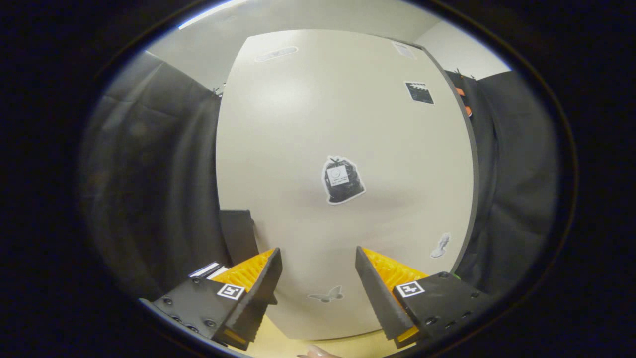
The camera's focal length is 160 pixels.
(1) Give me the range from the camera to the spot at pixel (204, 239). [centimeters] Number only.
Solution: 63.3
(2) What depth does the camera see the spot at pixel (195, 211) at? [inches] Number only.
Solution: 24.4
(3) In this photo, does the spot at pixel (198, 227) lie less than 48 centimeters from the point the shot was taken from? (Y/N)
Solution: N
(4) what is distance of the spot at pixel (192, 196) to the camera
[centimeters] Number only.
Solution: 61.4
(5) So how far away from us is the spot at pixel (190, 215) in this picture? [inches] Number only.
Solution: 23.2
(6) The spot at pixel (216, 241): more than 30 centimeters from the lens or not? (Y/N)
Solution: Y
